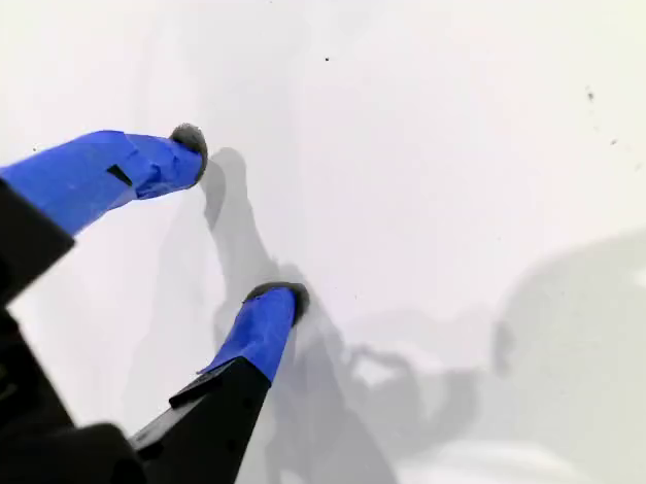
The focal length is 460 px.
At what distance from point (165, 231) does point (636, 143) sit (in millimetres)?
150

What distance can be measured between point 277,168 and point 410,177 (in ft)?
0.145

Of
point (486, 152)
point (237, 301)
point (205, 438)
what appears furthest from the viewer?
point (237, 301)

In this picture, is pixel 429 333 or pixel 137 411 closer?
pixel 429 333

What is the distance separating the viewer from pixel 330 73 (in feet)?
0.436

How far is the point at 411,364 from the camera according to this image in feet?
0.432

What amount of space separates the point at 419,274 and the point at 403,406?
39 mm

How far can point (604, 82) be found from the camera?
3.92 inches

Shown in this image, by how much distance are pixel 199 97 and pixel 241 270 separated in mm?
61

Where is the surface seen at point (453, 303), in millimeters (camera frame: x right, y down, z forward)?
(35, 16, 123)

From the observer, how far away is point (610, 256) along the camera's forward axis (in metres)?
0.103

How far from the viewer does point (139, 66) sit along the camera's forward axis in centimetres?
17.4

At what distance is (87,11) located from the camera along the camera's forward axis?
187 mm

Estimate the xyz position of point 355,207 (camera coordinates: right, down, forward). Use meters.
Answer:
(0.010, -0.010, 0.134)

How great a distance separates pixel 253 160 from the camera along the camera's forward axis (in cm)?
15.1

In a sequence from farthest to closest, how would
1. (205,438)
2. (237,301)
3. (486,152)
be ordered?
1. (237,301)
2. (486,152)
3. (205,438)

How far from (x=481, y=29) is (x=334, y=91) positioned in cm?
4.2

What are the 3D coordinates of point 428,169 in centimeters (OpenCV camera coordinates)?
(2.8, -1.9, 12.2)

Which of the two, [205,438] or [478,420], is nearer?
[205,438]

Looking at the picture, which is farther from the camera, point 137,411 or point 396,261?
point 137,411

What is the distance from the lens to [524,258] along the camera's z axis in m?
0.112

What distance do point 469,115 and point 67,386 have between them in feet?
0.726

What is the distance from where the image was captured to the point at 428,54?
11.8 cm
